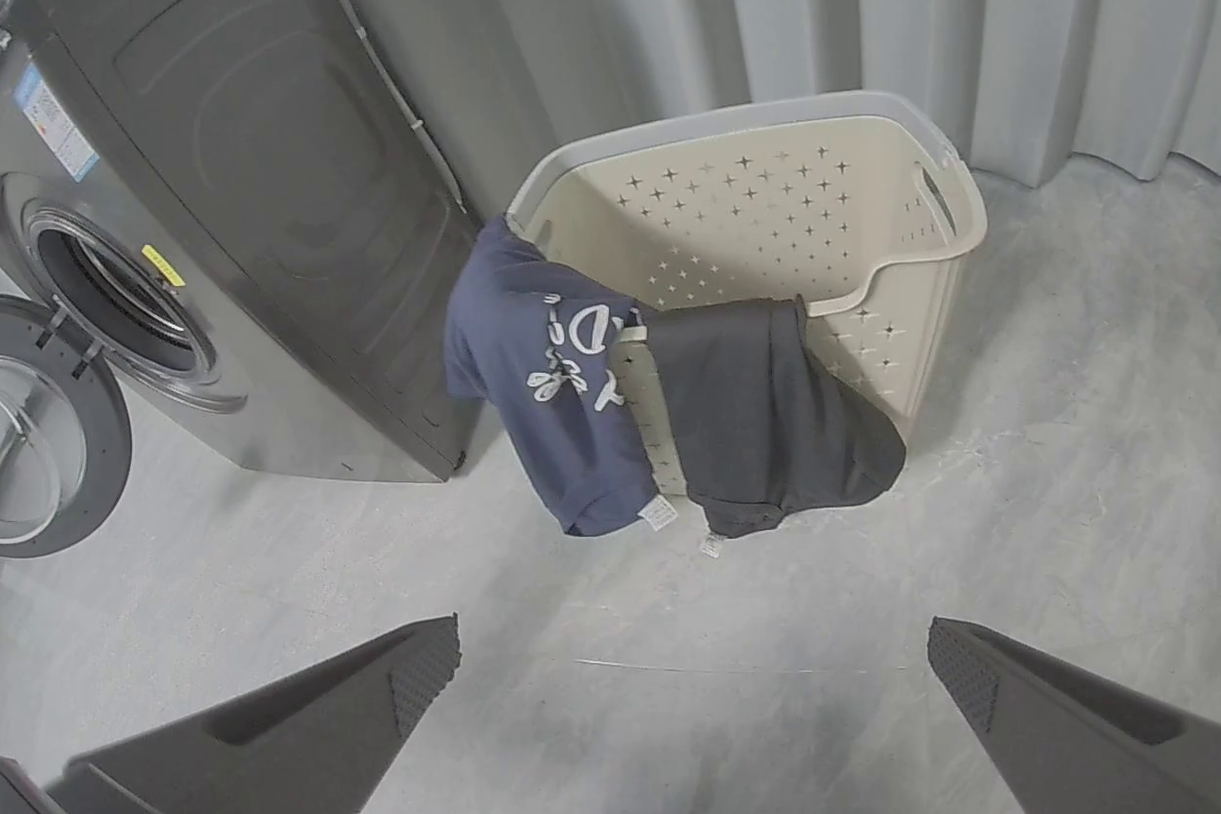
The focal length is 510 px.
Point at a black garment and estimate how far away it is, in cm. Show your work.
Location: (773, 440)
Opposite edges: (673, 430), (846, 385)
Apparent span = √((846 - 673)² + (430 - 385)²) = 179 px
True span ≈ 13.8 cm
Depth = focal length · true span / apparent span = 510 · 13.8 / 179 = 39.3 cm
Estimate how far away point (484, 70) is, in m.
0.760
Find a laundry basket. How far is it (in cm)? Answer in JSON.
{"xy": [845, 206], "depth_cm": 53.5}
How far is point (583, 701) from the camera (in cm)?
49.6
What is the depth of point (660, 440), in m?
0.462
